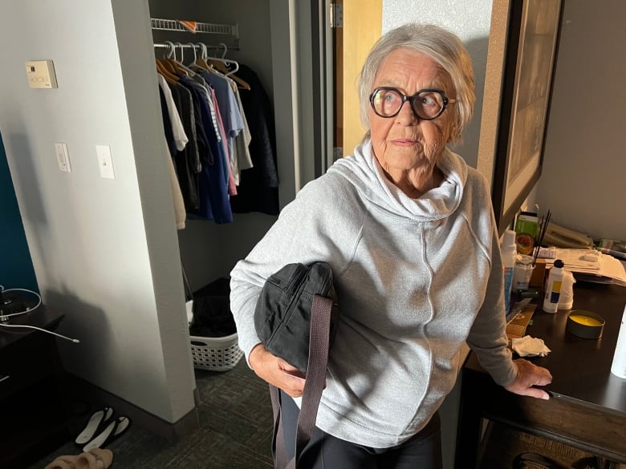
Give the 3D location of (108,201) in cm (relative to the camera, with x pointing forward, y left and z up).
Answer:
(167, 72, 12)

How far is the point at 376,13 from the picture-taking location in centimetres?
223

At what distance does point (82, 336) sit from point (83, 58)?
1.17 metres

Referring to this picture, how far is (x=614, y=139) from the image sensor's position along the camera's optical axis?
212cm

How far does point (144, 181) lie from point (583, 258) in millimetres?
1573

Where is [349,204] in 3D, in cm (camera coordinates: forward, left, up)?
(80, -6, 5)

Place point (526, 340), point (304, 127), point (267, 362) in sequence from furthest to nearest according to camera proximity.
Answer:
point (304, 127) > point (526, 340) > point (267, 362)

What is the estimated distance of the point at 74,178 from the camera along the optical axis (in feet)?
5.72

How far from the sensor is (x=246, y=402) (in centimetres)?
216

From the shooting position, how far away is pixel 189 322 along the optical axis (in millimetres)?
2488

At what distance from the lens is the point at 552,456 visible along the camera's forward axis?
69.2 inches

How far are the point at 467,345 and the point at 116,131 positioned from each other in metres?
1.24

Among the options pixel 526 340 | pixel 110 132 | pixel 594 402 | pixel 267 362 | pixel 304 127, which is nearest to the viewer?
pixel 267 362

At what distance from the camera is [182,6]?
2.73m

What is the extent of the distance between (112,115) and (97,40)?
0.22 meters

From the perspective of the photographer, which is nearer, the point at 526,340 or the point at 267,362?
the point at 267,362

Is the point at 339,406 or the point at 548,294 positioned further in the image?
the point at 548,294

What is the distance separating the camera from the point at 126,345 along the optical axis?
189 centimetres

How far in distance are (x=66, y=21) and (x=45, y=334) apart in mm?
1105

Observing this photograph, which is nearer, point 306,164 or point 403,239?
point 403,239

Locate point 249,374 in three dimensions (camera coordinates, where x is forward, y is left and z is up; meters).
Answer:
(2.37, 0.32, -0.70)

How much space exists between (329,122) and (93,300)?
150 centimetres

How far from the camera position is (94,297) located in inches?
75.2
